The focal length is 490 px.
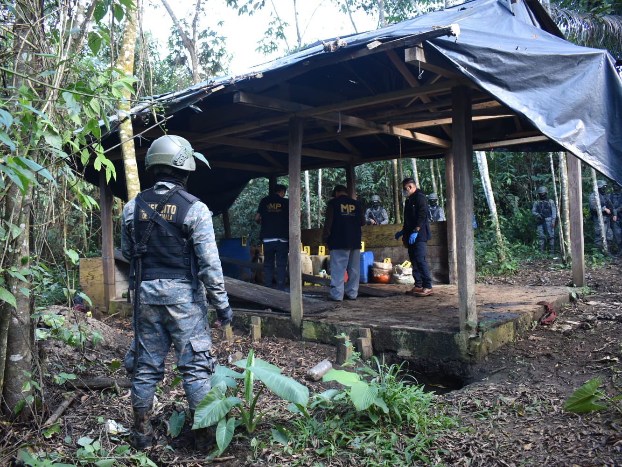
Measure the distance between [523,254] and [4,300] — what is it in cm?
1434

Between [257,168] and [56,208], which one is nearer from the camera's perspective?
[56,208]

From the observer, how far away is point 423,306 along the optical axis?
6.88 m

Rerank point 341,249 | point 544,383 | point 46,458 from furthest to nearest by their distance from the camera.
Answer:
point 341,249
point 544,383
point 46,458

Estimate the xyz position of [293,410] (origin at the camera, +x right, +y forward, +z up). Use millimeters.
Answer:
(-136, 3816, -1385)

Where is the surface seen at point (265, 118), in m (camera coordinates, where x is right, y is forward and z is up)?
(-0.62, 6.62, 1.56)

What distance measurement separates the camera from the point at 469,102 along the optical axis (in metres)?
5.30

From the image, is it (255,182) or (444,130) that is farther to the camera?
(255,182)

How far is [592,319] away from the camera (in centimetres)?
639

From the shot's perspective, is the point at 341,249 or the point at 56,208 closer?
the point at 56,208

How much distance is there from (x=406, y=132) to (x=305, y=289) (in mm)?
3435

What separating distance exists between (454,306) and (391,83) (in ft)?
10.1

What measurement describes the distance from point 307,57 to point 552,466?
3835 mm

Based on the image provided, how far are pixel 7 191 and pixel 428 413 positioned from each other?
11.1ft

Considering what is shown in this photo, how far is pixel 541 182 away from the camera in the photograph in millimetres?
16997

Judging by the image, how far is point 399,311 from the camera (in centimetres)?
660

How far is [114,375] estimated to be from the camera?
15.6 ft

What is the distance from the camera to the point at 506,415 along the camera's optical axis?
151 inches

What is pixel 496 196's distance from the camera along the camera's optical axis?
677 inches

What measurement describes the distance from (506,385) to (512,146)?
5074 mm

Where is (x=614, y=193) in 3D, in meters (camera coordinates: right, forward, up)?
(8.40, 13.76, 1.11)

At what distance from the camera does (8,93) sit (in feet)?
10.7

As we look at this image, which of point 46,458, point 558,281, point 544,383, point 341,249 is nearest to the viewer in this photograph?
point 46,458
